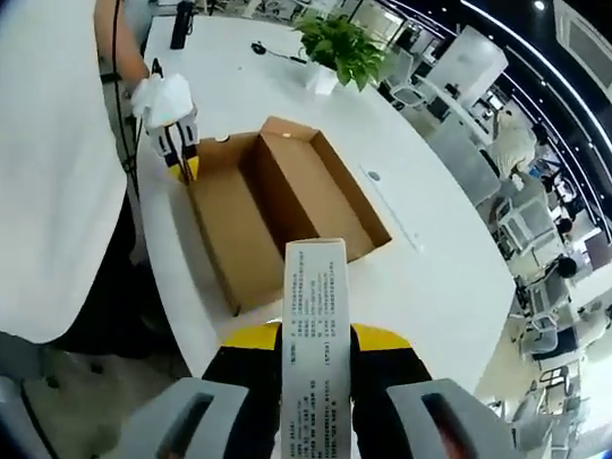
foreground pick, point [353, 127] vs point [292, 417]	Point [292, 417]
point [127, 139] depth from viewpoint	119.5 cm
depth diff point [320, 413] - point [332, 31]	-52.0 cm
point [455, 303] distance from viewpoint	54.8 cm
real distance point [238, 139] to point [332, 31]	57.3 cm
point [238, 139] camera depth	41.3 cm
